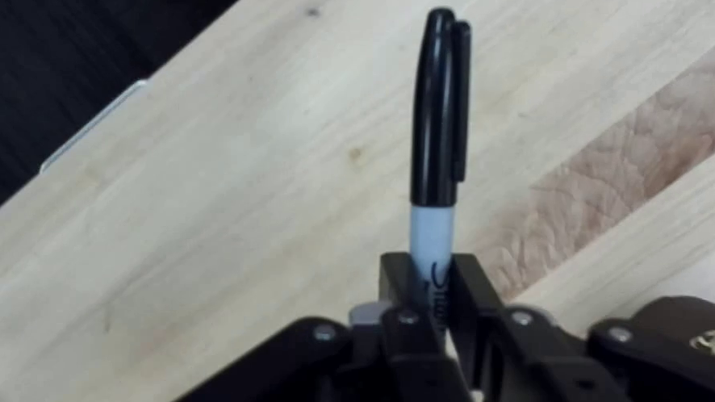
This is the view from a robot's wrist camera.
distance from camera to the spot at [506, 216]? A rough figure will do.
29 centimetres

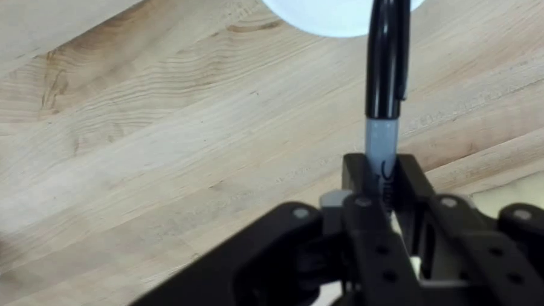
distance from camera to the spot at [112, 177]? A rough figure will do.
40 centimetres

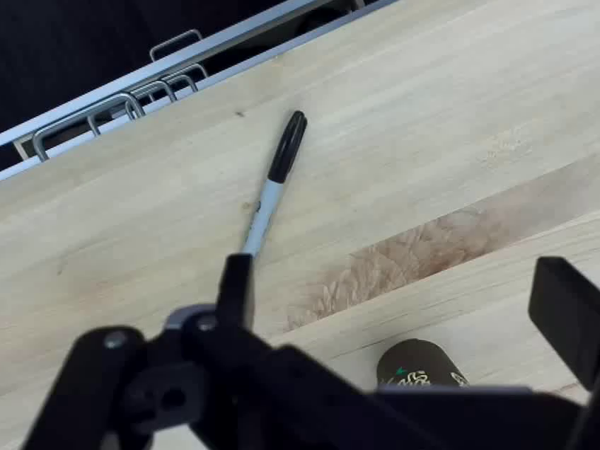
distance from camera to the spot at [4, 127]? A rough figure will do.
120 centimetres

